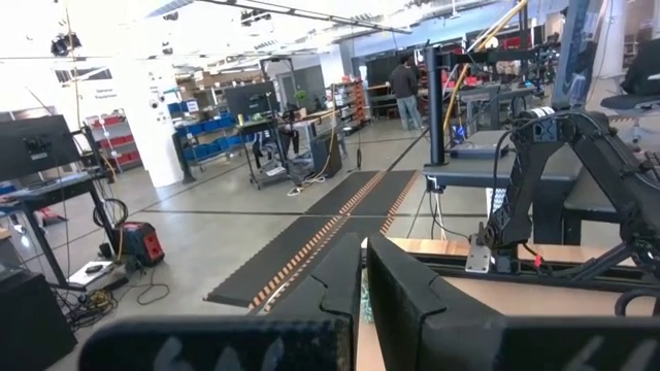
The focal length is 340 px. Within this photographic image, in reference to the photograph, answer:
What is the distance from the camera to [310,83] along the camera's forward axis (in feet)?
20.56

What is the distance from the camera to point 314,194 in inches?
178.15

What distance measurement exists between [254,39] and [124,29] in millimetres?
2050

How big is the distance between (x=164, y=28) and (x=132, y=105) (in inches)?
55.45

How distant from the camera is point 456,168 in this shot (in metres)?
1.31

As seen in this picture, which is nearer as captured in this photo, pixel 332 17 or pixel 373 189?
pixel 373 189

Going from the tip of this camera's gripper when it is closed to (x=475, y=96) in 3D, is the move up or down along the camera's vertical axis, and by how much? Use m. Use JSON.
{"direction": "up", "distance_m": 1.047}

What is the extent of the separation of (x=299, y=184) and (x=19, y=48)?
13.438ft

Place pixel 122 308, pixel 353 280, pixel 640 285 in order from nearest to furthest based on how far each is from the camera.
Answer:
1. pixel 353 280
2. pixel 640 285
3. pixel 122 308

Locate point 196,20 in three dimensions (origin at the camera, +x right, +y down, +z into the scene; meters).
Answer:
(-2.349, -2.906, 5.696)

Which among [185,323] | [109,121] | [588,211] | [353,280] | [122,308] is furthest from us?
[109,121]

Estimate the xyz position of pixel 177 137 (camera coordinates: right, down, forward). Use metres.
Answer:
(-2.689, -0.893, 5.764)

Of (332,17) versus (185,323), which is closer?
(185,323)

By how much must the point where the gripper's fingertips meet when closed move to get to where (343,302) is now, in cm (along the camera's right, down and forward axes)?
(-0.8, 0.2, -4.7)

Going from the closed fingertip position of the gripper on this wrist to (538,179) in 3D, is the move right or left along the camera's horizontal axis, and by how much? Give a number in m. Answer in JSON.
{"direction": "right", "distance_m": 0.361}

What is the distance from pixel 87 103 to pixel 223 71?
7.416ft

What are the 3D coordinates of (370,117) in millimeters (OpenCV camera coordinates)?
(738, -1400, 6586)

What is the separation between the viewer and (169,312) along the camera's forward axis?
246.2cm

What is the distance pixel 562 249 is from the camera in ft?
3.00

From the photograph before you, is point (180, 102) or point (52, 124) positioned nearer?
point (52, 124)

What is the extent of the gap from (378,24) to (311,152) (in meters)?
2.94

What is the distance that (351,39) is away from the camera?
623.9 cm

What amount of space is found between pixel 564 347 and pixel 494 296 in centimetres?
86.9

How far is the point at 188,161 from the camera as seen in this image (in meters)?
5.88

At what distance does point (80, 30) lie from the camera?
15.973 ft

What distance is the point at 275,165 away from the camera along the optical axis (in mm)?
5590

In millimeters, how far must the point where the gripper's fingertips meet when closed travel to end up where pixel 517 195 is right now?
644
